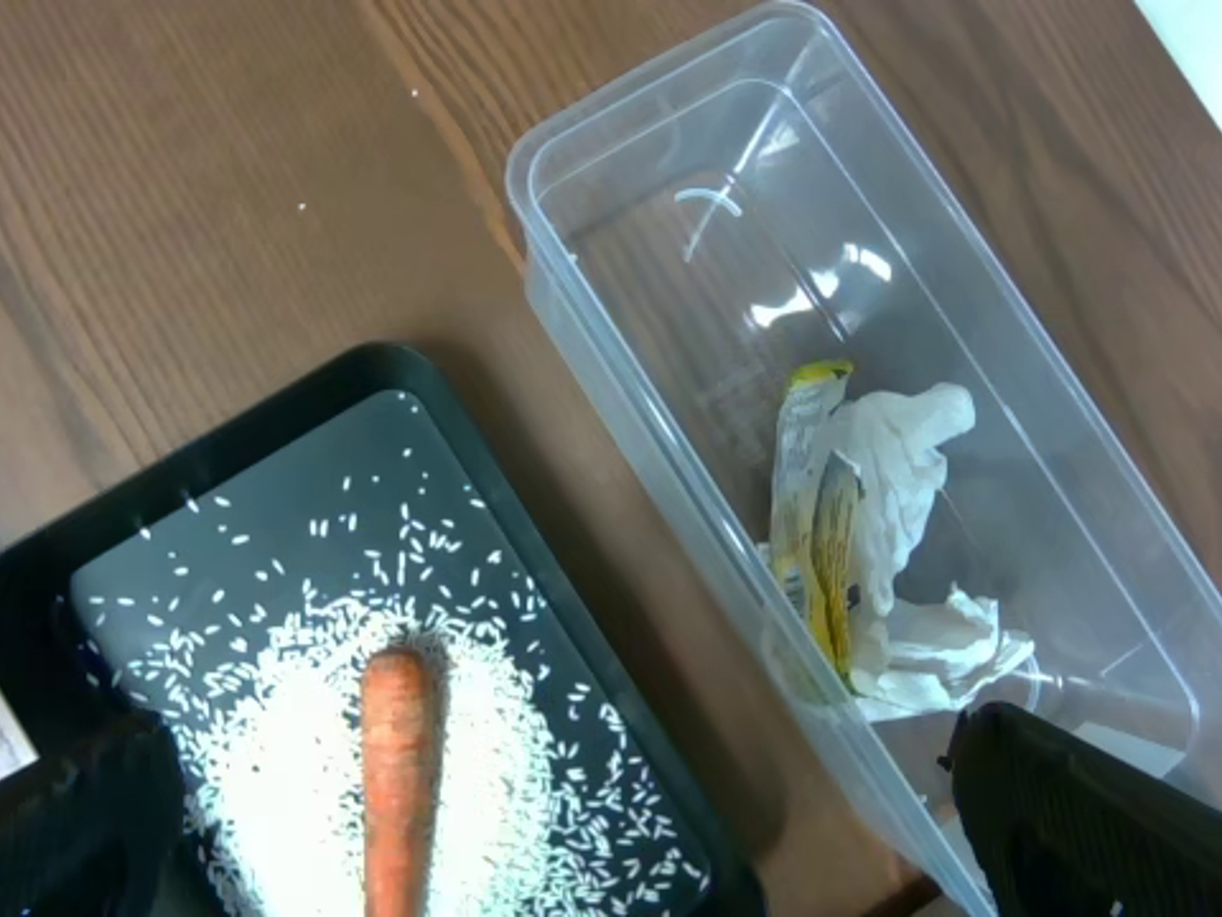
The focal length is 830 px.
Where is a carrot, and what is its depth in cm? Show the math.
Pixel: (398, 691)
Opposite edges: (365, 783), (434, 783)
Apparent span = 434 - 365 = 69 px
True span ~ 2.6 cm
Depth = focal length * true span / apparent span = 830 * 2.6 / 69 = 31.3 cm
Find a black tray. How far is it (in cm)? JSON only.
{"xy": [36, 635], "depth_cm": 31.6}
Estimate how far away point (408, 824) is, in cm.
31.6
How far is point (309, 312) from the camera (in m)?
0.351
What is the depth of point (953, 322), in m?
0.312
